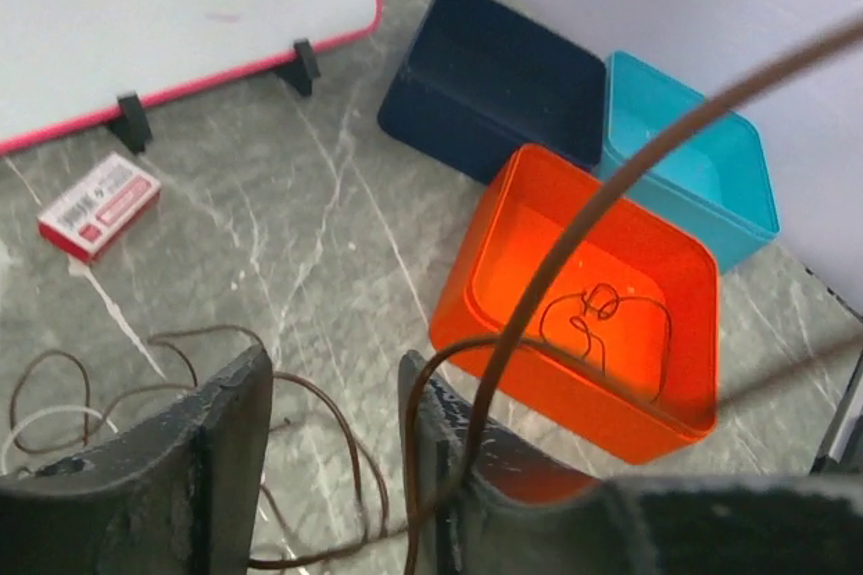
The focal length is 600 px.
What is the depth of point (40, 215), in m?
0.340
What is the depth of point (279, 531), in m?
0.311
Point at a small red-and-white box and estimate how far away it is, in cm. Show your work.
Position in the image: (96, 210)
Opposite edges: (58, 246), (138, 168)
Apparent size = sqrt((138 - 58)^2 + (246 - 168)^2) = 112 px
Actual size ≈ 7.0 cm
Depth = focal length * actual size / apparent size = 600 * 7.0 / 112 = 37.5 cm
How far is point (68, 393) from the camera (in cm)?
31.1
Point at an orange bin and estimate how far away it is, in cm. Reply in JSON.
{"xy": [626, 314], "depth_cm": 48.4}
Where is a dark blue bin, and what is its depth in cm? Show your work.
Position in the image: (496, 89)
Opposite edges: (408, 50), (601, 149)
Apparent size = sqrt((601 - 408)^2 + (149 - 50)^2) = 217 px
Actual size ≈ 20.3 cm
Depth = focal length * actual size / apparent size = 600 * 20.3 / 217 = 56.1 cm
